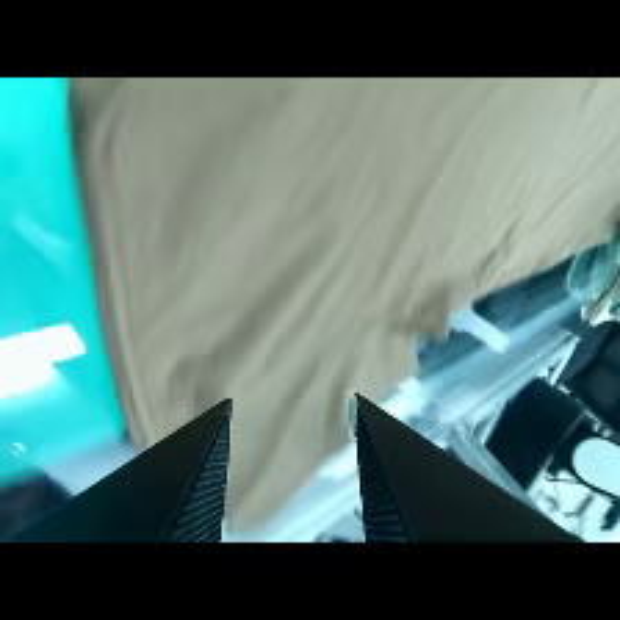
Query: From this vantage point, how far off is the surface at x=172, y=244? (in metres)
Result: 0.273 metres
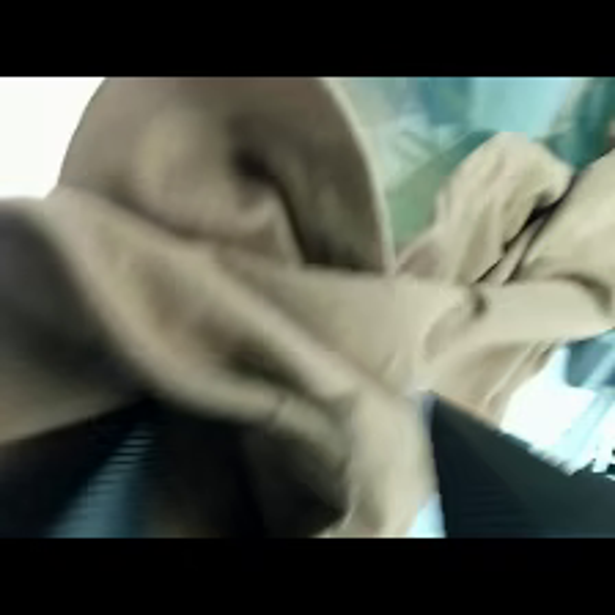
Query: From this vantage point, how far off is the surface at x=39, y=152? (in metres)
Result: 0.160 metres
